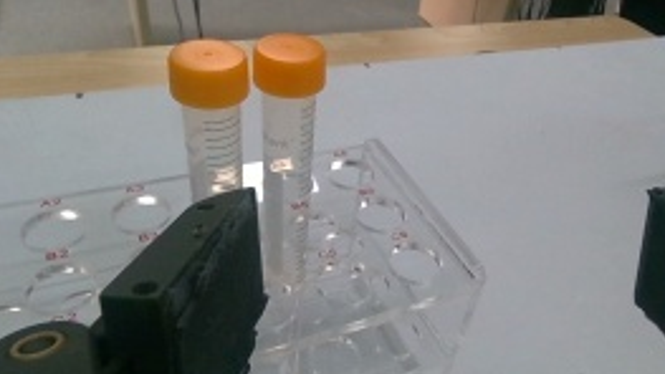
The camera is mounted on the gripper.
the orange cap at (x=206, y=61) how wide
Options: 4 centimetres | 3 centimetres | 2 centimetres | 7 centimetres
2 centimetres
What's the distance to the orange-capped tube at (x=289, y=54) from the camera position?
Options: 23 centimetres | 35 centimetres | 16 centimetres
16 centimetres
